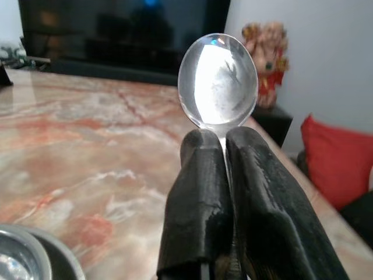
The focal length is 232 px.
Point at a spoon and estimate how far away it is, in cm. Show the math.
Position in the image: (218, 80)
Edges: (178, 76), (251, 111)
Size in the image = sqrt((251 - 178)^2 + (111 - 76)^2) = 81 px
Actual size: about 4.2 cm
Distance from the camera = focal length * actual size / size in the image = 232 * 4.2 / 81 = 12.0 cm
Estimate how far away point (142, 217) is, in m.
0.29
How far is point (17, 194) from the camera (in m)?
0.29
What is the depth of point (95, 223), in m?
0.27
